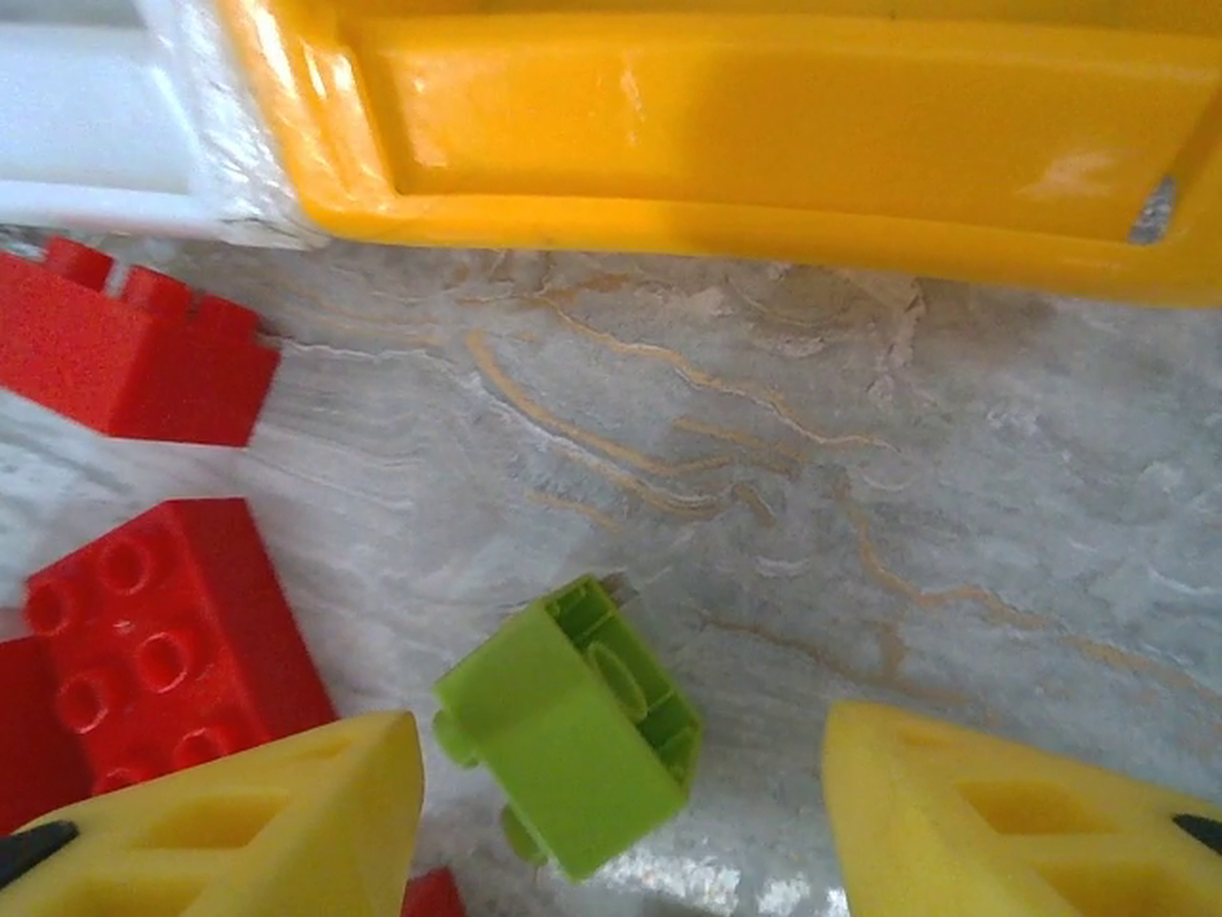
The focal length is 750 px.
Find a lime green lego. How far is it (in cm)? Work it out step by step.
Position in the image: (564, 726)
Edge pixels: (498, 630), (645, 836)
Size in pixels = √((645 - 498)² + (836 - 630)²) = 253 px
True size ≈ 3.1 cm
Distance = focal length · true size / size in pixels = 750 · 3.1 / 253 = 9.2 cm
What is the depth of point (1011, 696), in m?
0.114
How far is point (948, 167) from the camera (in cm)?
8.2
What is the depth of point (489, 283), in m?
0.131
